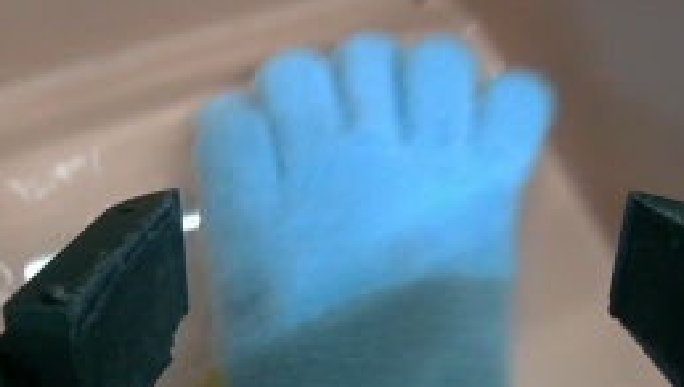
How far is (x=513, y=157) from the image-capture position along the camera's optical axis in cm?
14.4

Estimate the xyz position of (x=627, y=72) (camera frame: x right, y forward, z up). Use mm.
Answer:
(71, 141, 30)

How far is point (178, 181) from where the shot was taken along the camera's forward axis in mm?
156

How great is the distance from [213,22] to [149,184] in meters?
0.049

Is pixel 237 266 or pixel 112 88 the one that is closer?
pixel 237 266

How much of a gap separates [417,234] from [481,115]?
0.137 feet

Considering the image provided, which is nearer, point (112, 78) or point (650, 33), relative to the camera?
point (650, 33)

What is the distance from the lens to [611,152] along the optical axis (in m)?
0.154

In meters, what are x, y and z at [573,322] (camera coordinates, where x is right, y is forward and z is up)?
(0.064, 0.158, -0.036)

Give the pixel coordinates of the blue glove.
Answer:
(372, 255)

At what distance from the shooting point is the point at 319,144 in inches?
5.41

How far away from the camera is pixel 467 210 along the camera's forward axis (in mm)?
135

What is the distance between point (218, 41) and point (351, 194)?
68 mm

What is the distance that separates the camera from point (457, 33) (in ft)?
0.596

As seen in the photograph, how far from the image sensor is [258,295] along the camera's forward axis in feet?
0.371

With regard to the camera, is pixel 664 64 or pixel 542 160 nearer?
pixel 664 64

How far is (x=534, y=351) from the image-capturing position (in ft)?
0.506
